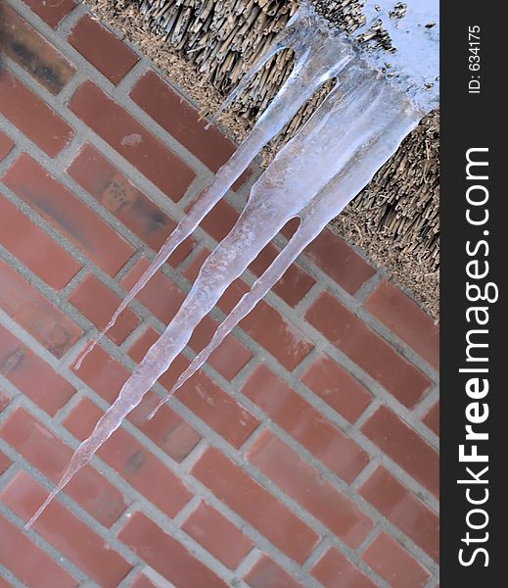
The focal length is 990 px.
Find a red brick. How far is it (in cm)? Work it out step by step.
Pixel: (203, 397)
Edges: (137, 340), (249, 436)
Span in the image = √((249 − 137)² + (436 − 340)²) = 148 px
Actual span ≈ 21.5 cm
Depth = focal length × actual span ÷ span in the image = 990 × 21.5 ÷ 148 = 143.8 cm
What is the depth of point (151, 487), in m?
1.434
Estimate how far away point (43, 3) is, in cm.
137.6
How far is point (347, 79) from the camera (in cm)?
122.4
